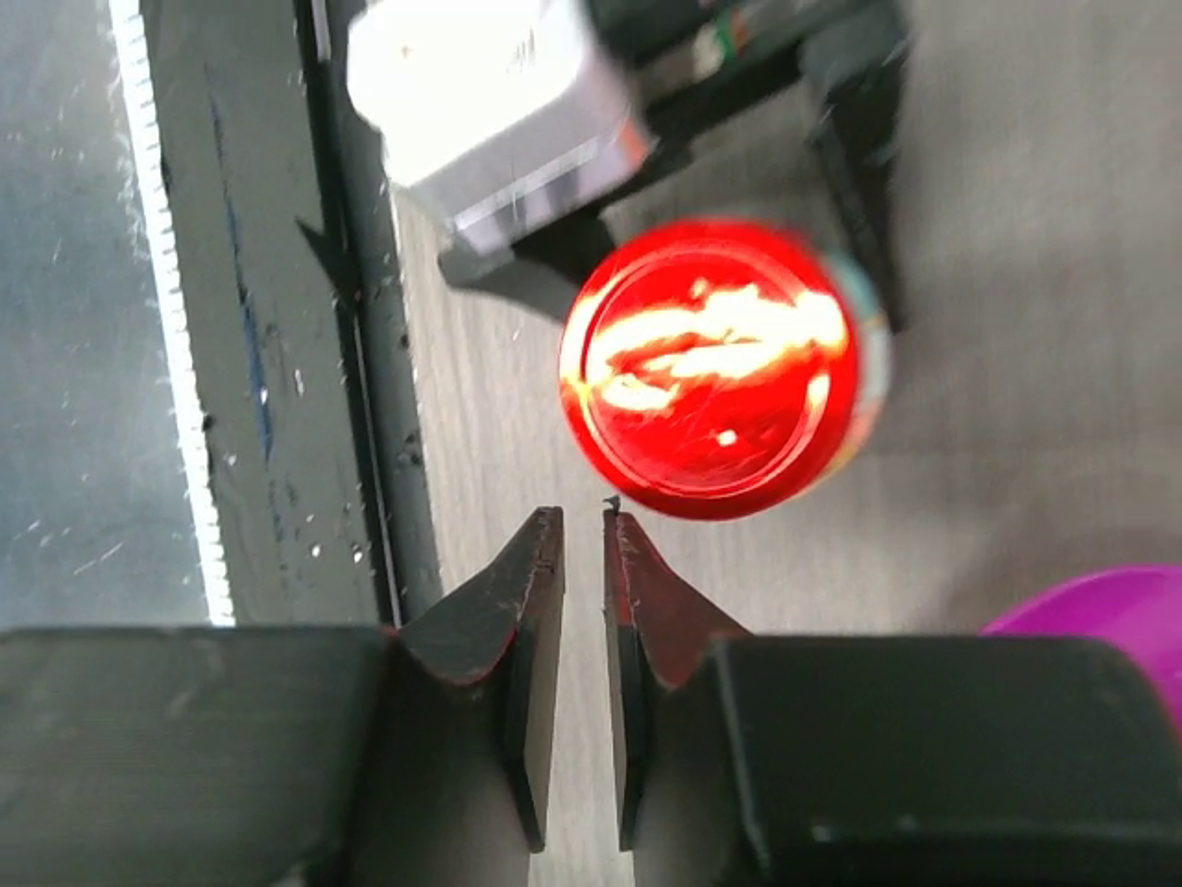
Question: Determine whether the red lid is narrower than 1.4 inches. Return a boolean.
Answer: False

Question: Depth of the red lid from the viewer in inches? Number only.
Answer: 5.6

